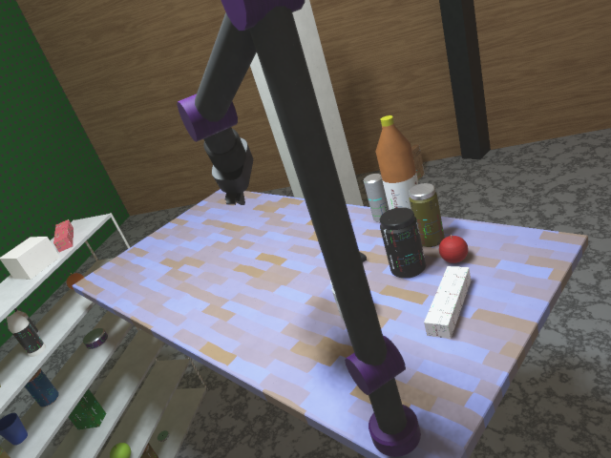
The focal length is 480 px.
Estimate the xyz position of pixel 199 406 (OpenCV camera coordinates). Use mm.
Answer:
(-495, 828, 2251)

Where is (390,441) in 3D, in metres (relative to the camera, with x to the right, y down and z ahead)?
(0.130, 0.324, 0.739)

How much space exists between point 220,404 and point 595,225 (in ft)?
6.940

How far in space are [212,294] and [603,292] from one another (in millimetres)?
1779

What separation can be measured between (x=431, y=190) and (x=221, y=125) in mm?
620

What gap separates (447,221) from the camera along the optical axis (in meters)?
1.286

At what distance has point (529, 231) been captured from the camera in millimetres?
1147

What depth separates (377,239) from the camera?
1.308 meters

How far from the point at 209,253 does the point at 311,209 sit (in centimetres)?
101.0

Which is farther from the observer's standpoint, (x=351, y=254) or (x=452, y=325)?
(x=452, y=325)

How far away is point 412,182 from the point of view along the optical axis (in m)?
1.224

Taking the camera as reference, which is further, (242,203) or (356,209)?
(356,209)

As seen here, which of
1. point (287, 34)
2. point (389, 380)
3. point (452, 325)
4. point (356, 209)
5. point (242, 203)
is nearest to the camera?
point (287, 34)

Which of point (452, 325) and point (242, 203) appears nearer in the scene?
point (242, 203)

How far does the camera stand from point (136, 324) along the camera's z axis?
1.320 meters

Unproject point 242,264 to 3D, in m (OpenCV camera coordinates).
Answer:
(-0.181, 0.104, 1.402)

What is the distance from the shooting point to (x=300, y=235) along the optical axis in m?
1.455

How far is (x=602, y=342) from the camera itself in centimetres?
192.1

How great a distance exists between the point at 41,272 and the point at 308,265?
0.910 metres

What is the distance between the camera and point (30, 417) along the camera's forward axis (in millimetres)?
1585

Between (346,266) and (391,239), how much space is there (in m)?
0.501

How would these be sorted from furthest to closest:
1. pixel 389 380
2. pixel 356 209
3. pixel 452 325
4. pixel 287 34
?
pixel 356 209 → pixel 452 325 → pixel 389 380 → pixel 287 34

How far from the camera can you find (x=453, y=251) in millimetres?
1091
